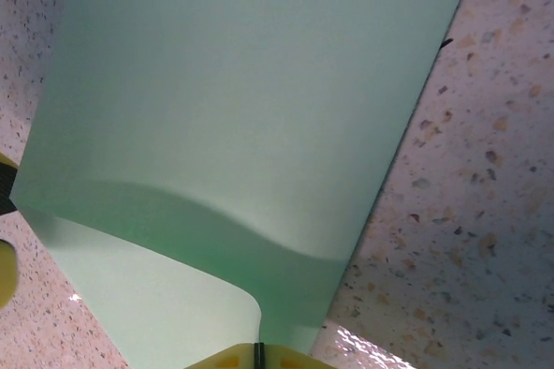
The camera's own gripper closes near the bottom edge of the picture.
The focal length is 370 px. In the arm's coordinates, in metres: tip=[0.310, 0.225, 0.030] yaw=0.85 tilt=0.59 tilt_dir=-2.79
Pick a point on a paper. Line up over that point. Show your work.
Paper: pixel (235, 123)
Going straight down, the gripper lands at: (292, 334)
Error right in the picture ≈ -0.015 m
Error up in the picture ≈ 0.060 m
Picture right, in the arm's axes = (cos(yaw), sin(yaw)) = (cos(0.85), sin(0.85)) = (0.660, 0.751)
Picture up, in the arm's axes = (-sin(yaw), cos(yaw)) = (-0.751, 0.660)
Move = error right × picture right + error up × picture up = -0.015 × (0.660, 0.751) + 0.060 × (-0.751, 0.660) = (-0.055, 0.028) m
New position = tip + move = (0.310, 0.225) + (-0.055, 0.028) = (0.255, 0.253) m
Length of the move = √((-0.055)² + 0.028²) = 0.062 m
Lined up before moving (within 0.02 m)? 0.062 ≥ 0.02, so no
